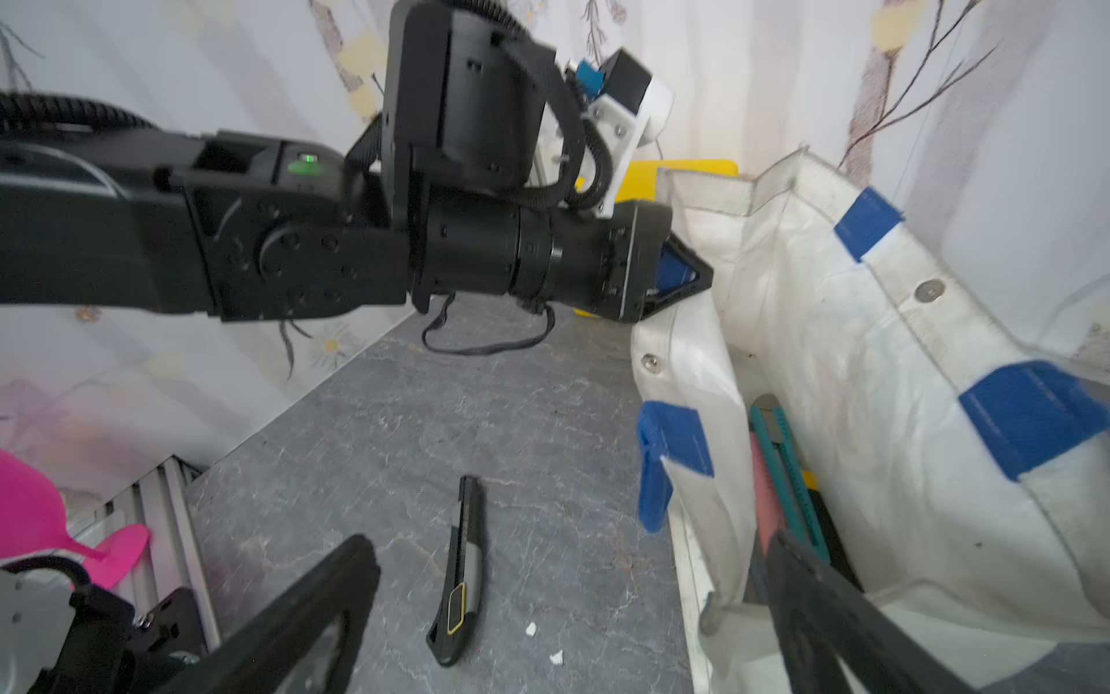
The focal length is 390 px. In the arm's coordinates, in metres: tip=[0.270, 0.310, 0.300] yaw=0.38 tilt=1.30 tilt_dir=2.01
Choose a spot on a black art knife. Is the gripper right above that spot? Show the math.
Black art knife: at (463, 564)
Going straight down, the gripper lands: below the image
Error right in the image ≈ -0.152 m
Error up in the image ≈ 0.102 m
Image right, in the arm's axes = (cos(yaw), sin(yaw)) = (cos(0.38), sin(0.38)) = (0.929, 0.371)
Image up, in the arm's axes = (-sin(yaw), cos(yaw)) = (-0.371, 0.929)
Move = error right * image right + error up * image up = -0.152 * (0.929, 0.371) + 0.102 * (-0.371, 0.929) = (-0.179, 0.038) m
Target = tip + move = (0.270, 0.310) + (-0.179, 0.038) = (0.091, 0.348) m
Length of the move = sqrt((-0.179)^2 + 0.038^2) = 0.183 m
Lined up (within 0.02 m)? 0.183 >= 0.02, so no
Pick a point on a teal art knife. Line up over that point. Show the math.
Teal art knife: at (781, 457)
Going straight down, the gripper lands: below the image
Error right in the image ≈ 0.151 m
Error up in the image ≈ 0.162 m
Image right, in the arm's axes = (cos(yaw), sin(yaw)) = (cos(0.38), sin(0.38)) = (0.929, 0.371)
Image up, in the arm's axes = (-sin(yaw), cos(yaw)) = (-0.371, 0.929)
Move = error right * image right + error up * image up = 0.151 * (0.929, 0.371) + 0.162 * (-0.371, 0.929) = (0.080, 0.207) m
Target = tip + move = (0.270, 0.310) + (0.080, 0.207) = (0.350, 0.517) m
Length of the move = sqrt(0.080^2 + 0.207^2) = 0.222 m
Already lined up (within 0.02 m)? 0.222 >= 0.02, so no
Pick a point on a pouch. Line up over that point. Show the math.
Pouch: at (870, 372)
Going straight down, the gripper lands: below the image
Error right in the image ≈ 0.172 m
Error up in the image ≈ 0.134 m
Image right, in the arm's axes = (cos(yaw), sin(yaw)) = (cos(0.38), sin(0.38)) = (0.929, 0.371)
Image up, in the arm's axes = (-sin(yaw), cos(yaw)) = (-0.371, 0.929)
Move = error right * image right + error up * image up = 0.172 * (0.929, 0.371) + 0.134 * (-0.371, 0.929) = (0.110, 0.188) m
Target = tip + move = (0.270, 0.310) + (0.110, 0.188) = (0.380, 0.498) m
Length of the move = sqrt(0.110^2 + 0.188^2) = 0.218 m
Already lined up (within 0.02 m)? 0.218 >= 0.02, so no
